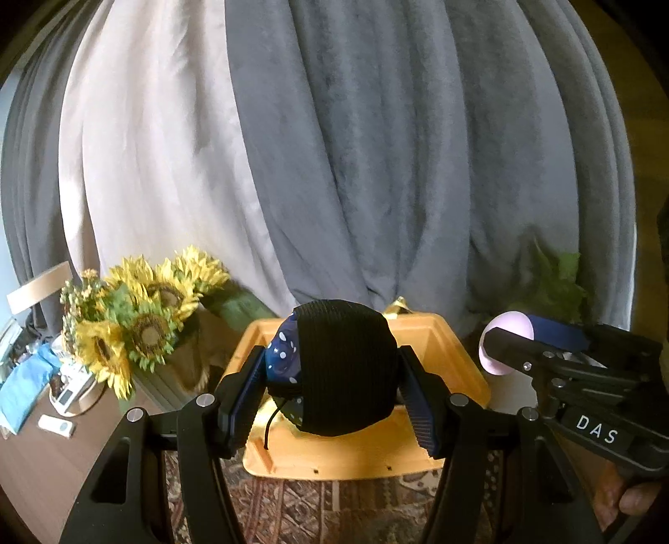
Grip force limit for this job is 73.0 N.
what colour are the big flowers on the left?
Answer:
The big flowers are yellow.
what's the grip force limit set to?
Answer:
73.0 N
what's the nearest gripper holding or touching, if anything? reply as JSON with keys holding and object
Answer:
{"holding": true, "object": "black item with a blue, white-dotted part"}
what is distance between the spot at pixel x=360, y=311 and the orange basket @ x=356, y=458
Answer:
It's about 10.7 in.
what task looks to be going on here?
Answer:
It looks like a dark item is being moved into or out of a container by the curtains.
